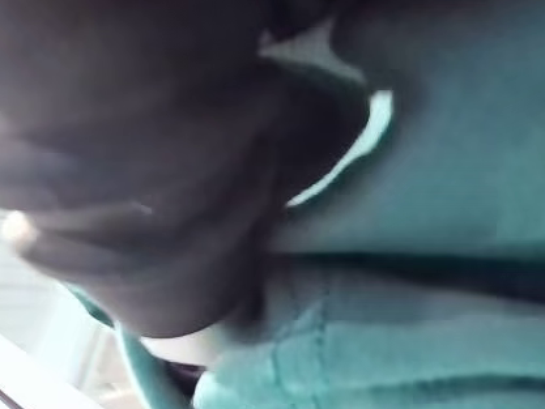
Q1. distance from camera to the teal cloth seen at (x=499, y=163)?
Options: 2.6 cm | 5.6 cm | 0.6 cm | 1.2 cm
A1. 5.6 cm

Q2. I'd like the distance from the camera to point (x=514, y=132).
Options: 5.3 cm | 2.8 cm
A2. 5.3 cm

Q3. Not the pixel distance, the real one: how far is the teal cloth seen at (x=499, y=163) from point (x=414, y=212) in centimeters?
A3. 1.5 cm

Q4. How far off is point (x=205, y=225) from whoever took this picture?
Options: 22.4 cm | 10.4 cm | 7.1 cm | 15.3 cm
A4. 7.1 cm

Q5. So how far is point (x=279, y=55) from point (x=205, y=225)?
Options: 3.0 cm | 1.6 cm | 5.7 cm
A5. 3.0 cm

